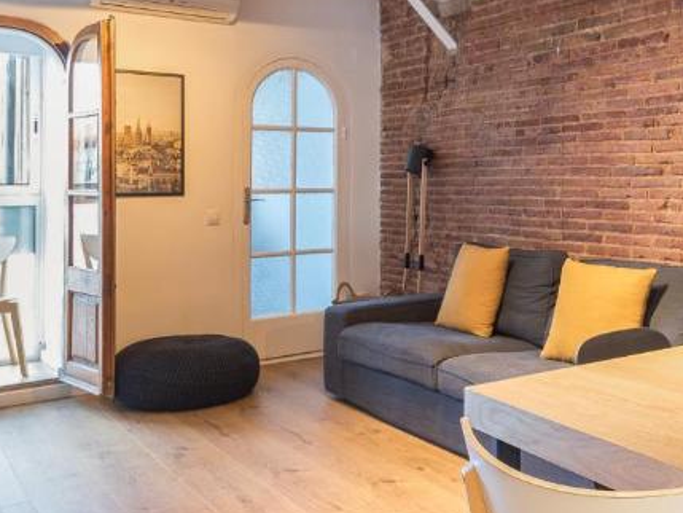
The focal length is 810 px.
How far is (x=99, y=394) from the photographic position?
5029mm

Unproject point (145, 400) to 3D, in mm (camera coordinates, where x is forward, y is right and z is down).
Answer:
(5010, -1081, 812)

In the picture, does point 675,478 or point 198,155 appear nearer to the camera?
point 675,478

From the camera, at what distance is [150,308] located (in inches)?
225

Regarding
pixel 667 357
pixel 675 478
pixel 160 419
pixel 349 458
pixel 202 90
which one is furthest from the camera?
pixel 202 90

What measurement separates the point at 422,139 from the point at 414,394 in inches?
91.3

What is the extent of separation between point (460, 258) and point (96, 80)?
239cm

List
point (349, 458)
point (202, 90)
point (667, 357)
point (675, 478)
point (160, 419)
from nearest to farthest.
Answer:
point (675, 478), point (667, 357), point (349, 458), point (160, 419), point (202, 90)

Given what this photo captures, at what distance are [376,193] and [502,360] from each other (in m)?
2.83

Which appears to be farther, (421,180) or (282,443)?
(421,180)

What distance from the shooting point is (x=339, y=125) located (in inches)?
249

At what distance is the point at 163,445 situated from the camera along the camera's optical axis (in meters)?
4.44

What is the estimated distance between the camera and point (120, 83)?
18.0ft

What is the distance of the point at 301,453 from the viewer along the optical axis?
164 inches

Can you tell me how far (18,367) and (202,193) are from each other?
1.79 metres

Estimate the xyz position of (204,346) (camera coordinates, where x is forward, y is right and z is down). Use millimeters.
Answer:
(5143, -783, 525)

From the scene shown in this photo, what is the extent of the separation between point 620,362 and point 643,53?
264 centimetres

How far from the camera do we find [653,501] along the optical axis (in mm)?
1117

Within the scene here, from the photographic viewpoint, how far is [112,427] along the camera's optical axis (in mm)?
4810

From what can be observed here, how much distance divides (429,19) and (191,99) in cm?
171

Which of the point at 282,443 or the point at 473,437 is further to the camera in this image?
the point at 282,443

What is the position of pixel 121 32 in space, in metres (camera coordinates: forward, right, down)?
(5.50, -1.38, -1.46)

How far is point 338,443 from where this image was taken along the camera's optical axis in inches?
169
